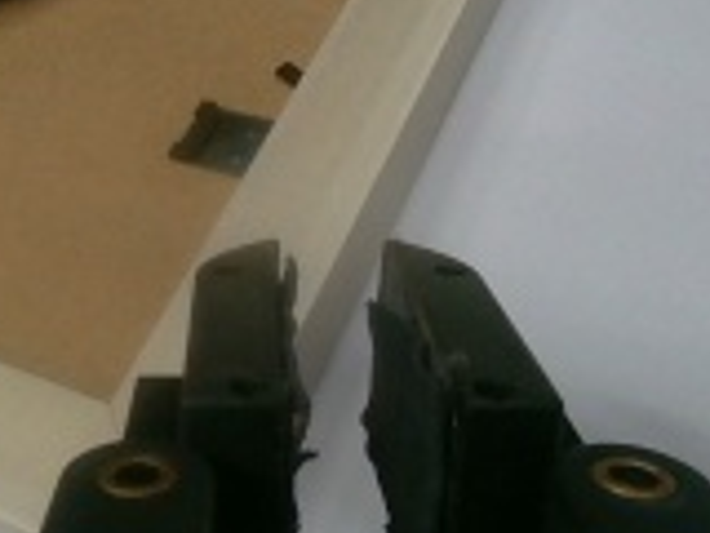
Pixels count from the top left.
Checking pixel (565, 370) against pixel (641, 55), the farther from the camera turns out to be pixel (641, 55).
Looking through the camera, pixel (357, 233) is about 6 in away.
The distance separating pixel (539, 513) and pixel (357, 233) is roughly 4 in.
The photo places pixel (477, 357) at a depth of 3 in.
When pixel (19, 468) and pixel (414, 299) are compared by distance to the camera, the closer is pixel (414, 299).
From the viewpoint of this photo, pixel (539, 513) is 3 in away.
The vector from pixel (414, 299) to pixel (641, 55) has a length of 5 in.
